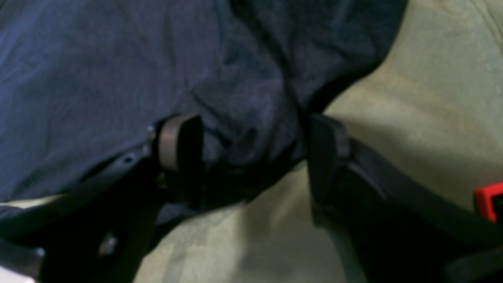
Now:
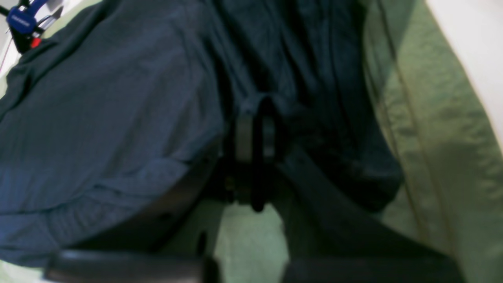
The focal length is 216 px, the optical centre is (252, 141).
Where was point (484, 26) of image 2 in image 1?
out of view
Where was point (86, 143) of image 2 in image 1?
out of view
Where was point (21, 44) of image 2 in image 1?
out of view
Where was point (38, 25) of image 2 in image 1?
out of view
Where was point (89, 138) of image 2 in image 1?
out of view
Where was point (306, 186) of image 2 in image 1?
on the gripper
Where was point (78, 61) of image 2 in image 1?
out of view
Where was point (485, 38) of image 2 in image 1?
out of view
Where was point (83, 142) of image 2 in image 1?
out of view
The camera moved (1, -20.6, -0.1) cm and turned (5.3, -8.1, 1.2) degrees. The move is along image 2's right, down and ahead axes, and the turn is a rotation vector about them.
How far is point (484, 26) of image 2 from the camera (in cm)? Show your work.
Same point in image 1: out of view, so can't triangulate
Estimated depth ≈ 12.5 cm
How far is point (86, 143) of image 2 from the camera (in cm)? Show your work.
Same point in image 1: out of view, so can't triangulate
Estimated depth ≈ 25.4 cm
